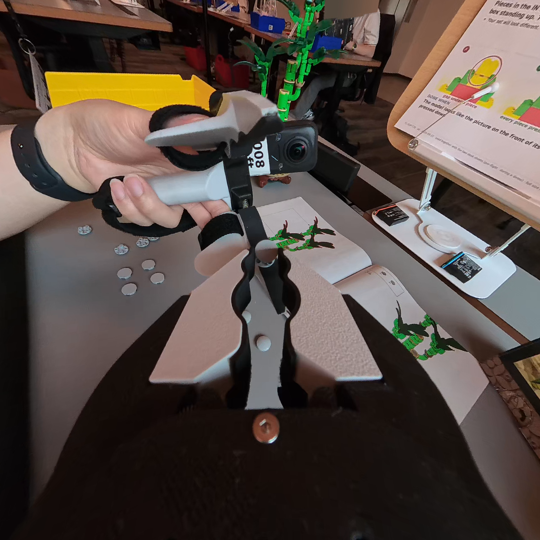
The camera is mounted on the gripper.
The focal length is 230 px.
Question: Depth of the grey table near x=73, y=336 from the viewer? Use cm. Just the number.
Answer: 22.9

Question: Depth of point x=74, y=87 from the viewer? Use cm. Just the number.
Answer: 43.5

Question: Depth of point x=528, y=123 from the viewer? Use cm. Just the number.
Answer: 25.3

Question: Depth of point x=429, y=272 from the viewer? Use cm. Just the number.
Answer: 36.5

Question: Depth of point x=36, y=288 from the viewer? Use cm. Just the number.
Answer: 25.5

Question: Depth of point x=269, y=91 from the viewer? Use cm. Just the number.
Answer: 279.3

